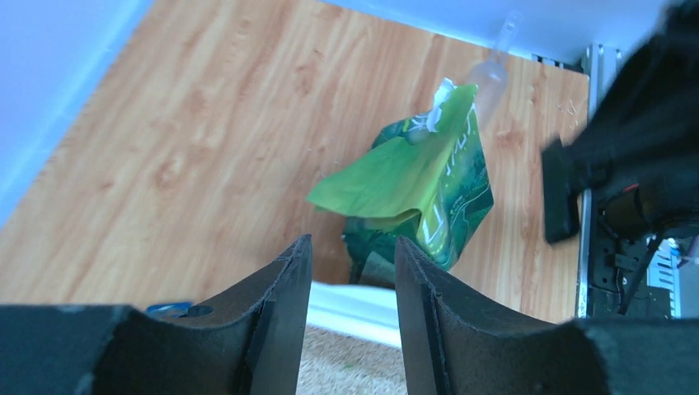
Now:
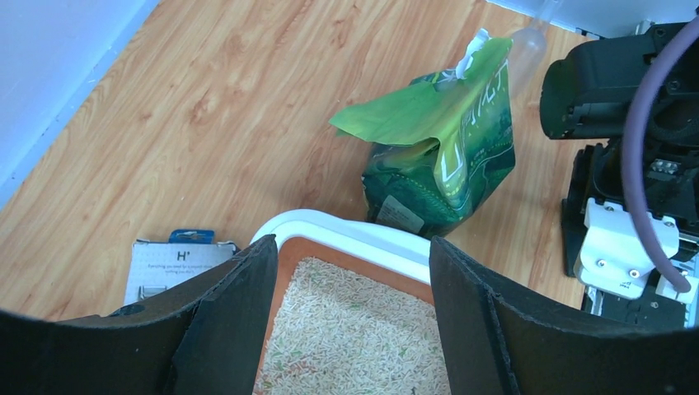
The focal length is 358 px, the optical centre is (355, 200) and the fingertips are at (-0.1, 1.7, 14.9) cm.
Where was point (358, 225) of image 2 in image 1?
[344, 289]
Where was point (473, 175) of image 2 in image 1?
[454, 223]
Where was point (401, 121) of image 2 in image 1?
[379, 186]
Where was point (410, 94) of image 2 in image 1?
[384, 153]
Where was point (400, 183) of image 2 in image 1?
[382, 239]
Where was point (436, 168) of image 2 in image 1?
[418, 232]
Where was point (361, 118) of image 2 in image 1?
[338, 190]
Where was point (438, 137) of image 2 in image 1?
[419, 207]
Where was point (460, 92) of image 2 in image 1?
[434, 147]
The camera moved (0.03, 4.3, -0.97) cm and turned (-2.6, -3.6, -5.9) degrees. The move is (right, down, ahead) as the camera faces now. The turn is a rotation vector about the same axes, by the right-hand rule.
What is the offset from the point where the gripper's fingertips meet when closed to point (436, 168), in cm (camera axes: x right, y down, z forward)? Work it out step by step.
Match in image 1: (418, 232)
Lens distortion: small
With the camera's turn undone = (418, 232) rotated by (2.6, 3.6, 5.9) degrees = (438, 224)
Disparity in y = 224 - 168 = 56 px
Pixels from centre = 224 - 200 = 24 px
Depth = (focal length × move down - pixels from centre × move ahead) / disparity = (358 × 4.3 - 24 × (-0.97)) / 56 = (1539.4 - (-23.28)) / 56 = 1562.68 / 56 = 27.9 cm
Right of the camera = (x - centre x) × depth / focal length = (436 - 355) × 27.9 / 358 = 6.3 cm
Down from the camera = (y - centre y) × depth / focal length = (168 - 200) × 27.9 / 358 = -2.5 cm
Offset = (right, down, depth) - fingertips = (6.3, -2.5, 27.9) - (-0.1, 1.7, 14.9) = (6.4, -4.2, 13.0) cm
Would closing now pinch that exact spot? no
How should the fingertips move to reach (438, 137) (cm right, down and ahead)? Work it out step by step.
Match in image 1: (419, 207)
Lens distortion: small
With the camera's turn undone = (419, 207) rotated by (2.6, 3.6, 5.9) degrees = (442, 199)
Disparity in y = 199 - 137 = 62 px
Pixels from centre = 199 - 200 = -1 px
Depth = (focal length × move down - pixels from centre × move ahead) / disparity = (358 × 4.3 - (-1) × (-0.97)) / 62 = (1539.4 - 0.97) / 62 = 1538.43 / 62 = 24.8 cm
Right of the camera = (x - centre x) × depth / focal length = (438 - 355) × 24.8 / 358 = 5.7 cm
Down from the camera = (y - centre y) × depth / focal length = (137 - 200) × 24.8 / 358 = -4.4 cm
Offset = (right, down, depth) - fingertips = (5.7, -4.4, 24.8) - (-0.1, 1.7, 14.9) = (5.8, -6.1, 9.9) cm
Would closing now pinch that exact spot? no
